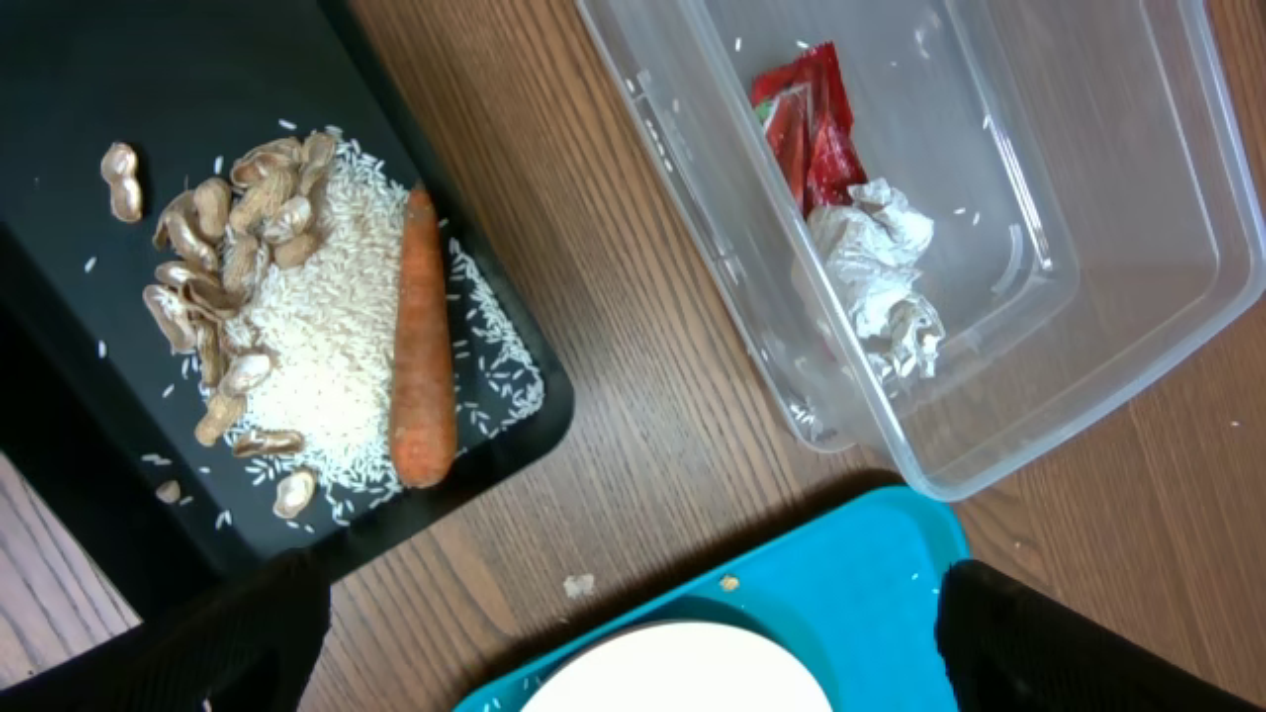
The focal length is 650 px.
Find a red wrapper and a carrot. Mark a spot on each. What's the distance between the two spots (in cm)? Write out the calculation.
Red wrapper: at (812, 129), depth ~ 29.0 cm
Carrot: at (412, 339), depth ~ 26.9 cm
Offset in the image plane ~ 19.8 cm
Depth offset = 29.0 - 26.9 = 2.1 cm
Total distance = sqrt(offset in the image plane**2 + depth offset**2) = sqrt(19.8**2 + 2.1**2) = 19.9 cm
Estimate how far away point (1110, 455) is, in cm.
39.0
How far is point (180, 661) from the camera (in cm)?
6.6
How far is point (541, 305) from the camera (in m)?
0.302
